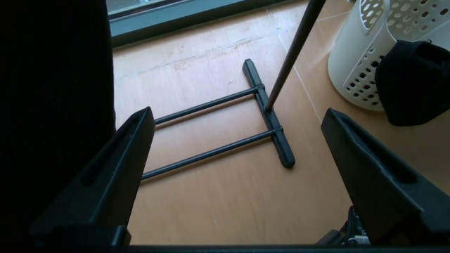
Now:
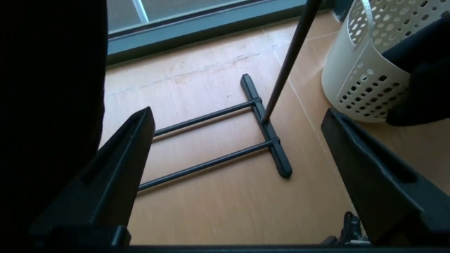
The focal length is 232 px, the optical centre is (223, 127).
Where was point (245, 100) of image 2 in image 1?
[248, 87]
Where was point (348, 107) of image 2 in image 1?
[355, 94]
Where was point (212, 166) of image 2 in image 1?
[213, 155]
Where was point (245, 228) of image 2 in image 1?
[246, 218]
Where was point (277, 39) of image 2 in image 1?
[282, 20]
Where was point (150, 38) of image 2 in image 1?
[147, 20]
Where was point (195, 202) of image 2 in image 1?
[195, 192]
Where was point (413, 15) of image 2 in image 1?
out of view
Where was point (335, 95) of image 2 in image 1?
[342, 82]
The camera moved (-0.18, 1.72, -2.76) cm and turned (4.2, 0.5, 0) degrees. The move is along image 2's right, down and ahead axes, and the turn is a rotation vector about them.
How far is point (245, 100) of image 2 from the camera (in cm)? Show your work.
Match in image 1: (248, 87)
Lens distortion: small
Without the rotation = (248, 87) rotated by (-4.2, -0.5, 0) degrees = (246, 104)
Disparity in y = 104 − 100 = 4 px, too small to triangulate
Depth ≈ 81.7 cm
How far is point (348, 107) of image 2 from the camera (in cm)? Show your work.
Match in image 1: (355, 94)
Lens distortion: small
Without the rotation = (355, 94) rotated by (-4.2, -0.5, 0) degrees = (351, 111)
Disparity in y = 111 − 107 = 4 px, too small to triangulate
Depth ≈ 72.3 cm
